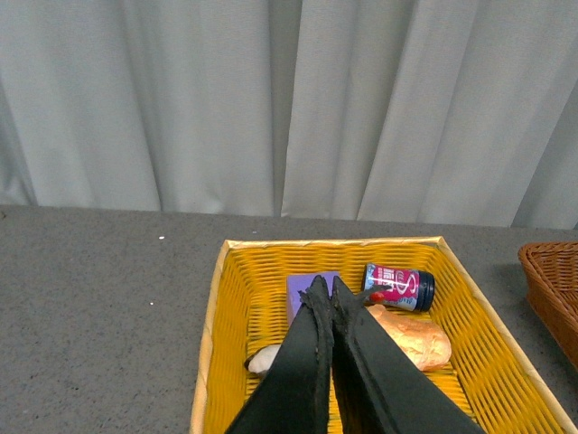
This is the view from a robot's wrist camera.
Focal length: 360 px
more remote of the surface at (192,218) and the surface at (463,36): the surface at (192,218)
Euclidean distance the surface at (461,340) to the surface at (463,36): 0.35 m
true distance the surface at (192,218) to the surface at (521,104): 0.50 m
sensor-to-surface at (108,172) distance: 0.55 m
